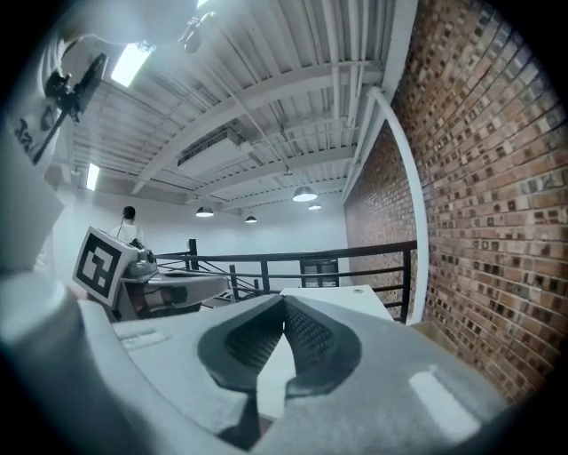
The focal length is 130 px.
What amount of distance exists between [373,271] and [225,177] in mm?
4052

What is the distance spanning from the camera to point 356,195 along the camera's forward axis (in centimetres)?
340.0

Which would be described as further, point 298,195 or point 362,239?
point 362,239

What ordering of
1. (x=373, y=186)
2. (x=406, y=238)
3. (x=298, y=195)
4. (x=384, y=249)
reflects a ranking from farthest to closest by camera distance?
(x=298, y=195), (x=373, y=186), (x=406, y=238), (x=384, y=249)

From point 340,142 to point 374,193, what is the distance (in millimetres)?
1366

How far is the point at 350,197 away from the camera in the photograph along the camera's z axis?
13.999 ft

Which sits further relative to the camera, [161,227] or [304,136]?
[161,227]

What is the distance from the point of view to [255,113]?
162.3 centimetres

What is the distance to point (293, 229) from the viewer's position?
6.091m

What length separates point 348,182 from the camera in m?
3.621

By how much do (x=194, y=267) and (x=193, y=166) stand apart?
8.644 ft

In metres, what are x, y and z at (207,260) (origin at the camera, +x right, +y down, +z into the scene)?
(-1.091, 0.439, 1.684)

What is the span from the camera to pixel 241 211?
6637 millimetres

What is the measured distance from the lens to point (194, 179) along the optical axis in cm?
340.5

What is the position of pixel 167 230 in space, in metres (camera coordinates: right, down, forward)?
(-3.818, 0.045, 3.498)

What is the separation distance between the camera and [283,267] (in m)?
6.467

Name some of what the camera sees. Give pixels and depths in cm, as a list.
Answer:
- railing [301, 258]: 126.7 cm

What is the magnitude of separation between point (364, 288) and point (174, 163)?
3.927m
